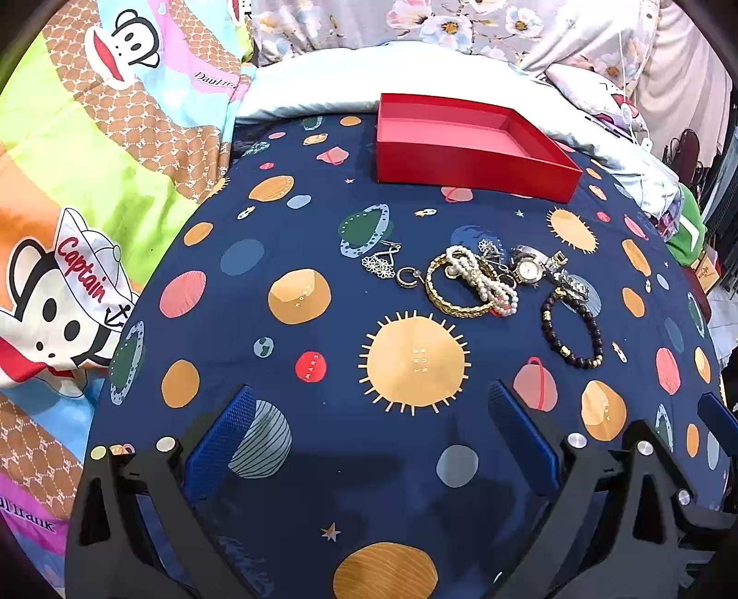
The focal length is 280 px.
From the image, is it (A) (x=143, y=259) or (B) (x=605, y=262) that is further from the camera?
(A) (x=143, y=259)

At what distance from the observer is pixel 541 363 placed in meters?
0.165

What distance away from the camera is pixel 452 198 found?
269mm

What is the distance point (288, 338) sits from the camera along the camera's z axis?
0.179 meters

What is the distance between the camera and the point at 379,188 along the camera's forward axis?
10.99 inches

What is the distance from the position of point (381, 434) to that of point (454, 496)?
0.182 feet

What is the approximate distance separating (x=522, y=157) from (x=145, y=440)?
1.342 ft

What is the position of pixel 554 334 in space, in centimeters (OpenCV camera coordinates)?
(13.3, 2.5, 17.2)

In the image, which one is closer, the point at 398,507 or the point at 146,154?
the point at 398,507

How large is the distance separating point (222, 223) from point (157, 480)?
260 millimetres

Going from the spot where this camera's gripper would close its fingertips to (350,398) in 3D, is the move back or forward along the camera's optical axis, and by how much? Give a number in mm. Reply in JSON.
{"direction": "forward", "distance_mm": 26}

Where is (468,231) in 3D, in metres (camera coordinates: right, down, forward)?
(0.089, -0.062, 0.240)

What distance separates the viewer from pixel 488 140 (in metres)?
0.371

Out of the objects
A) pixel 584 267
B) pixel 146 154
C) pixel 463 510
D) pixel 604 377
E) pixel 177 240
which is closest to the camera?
pixel 463 510

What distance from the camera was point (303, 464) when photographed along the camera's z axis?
13.3 cm

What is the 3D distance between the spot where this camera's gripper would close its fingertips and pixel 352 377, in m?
0.037

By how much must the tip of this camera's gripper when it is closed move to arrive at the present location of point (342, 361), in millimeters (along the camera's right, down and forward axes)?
(-16, 3, 40)

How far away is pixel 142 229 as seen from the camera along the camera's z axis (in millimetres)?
260

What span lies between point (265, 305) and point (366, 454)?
122 millimetres

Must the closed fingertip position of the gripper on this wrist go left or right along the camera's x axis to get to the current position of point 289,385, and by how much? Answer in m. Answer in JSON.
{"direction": "left", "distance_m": 0.048}

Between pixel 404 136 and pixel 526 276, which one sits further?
pixel 404 136

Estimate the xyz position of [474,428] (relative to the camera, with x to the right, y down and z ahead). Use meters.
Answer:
(0.061, 0.074, 0.144)

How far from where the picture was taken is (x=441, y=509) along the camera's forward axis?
11.7 cm

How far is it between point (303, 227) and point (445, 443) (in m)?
0.205

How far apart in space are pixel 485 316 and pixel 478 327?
0.011 metres

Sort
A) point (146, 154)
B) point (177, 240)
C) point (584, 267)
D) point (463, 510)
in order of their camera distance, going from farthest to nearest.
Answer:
point (146, 154), point (177, 240), point (584, 267), point (463, 510)

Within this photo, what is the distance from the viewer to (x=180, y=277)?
0.697 feet
